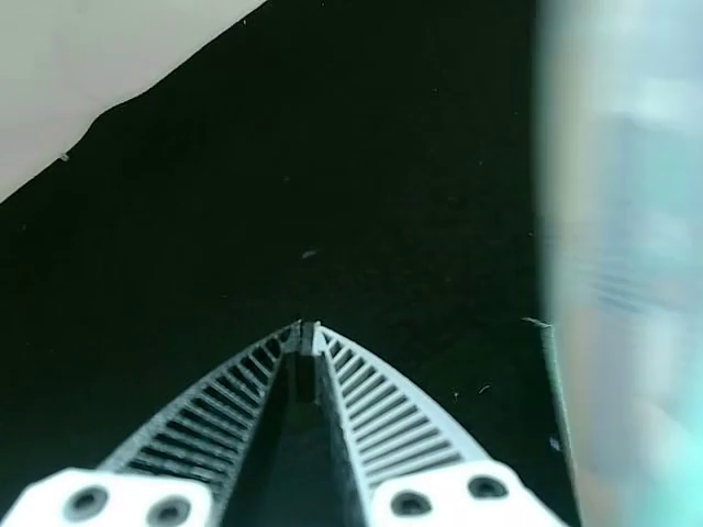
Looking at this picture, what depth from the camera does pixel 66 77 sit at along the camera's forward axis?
1.339ft

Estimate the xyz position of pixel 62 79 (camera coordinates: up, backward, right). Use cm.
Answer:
(15.0, -40.8, -23.7)

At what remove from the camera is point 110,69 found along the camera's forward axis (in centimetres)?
41.9

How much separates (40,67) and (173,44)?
10.5 centimetres

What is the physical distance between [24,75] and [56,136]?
0.063 metres

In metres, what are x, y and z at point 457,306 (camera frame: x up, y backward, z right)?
(-0.025, -0.282, 0.060)

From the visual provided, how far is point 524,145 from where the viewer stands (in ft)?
1.006

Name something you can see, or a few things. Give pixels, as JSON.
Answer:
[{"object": "pouch", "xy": [621, 276]}]

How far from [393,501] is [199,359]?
28.6 cm

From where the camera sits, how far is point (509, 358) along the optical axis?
10.29 inches

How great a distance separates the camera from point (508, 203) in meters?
0.296

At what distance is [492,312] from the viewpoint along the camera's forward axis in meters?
0.274

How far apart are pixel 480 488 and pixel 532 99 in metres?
0.292

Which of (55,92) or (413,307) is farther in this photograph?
(55,92)

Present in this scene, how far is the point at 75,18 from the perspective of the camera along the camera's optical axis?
387 mm

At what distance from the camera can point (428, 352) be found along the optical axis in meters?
0.278
